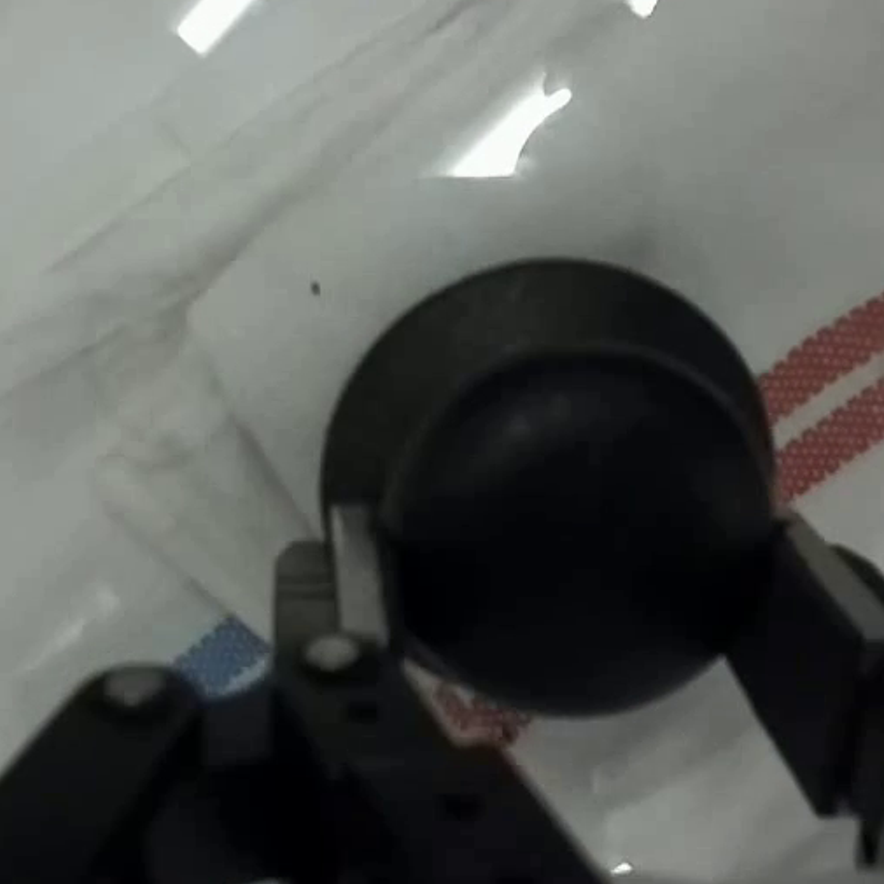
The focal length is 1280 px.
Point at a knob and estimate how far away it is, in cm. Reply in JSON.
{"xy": [573, 515], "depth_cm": 15.6}
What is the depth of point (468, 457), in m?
0.156
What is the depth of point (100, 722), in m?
0.113
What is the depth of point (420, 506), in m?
0.157
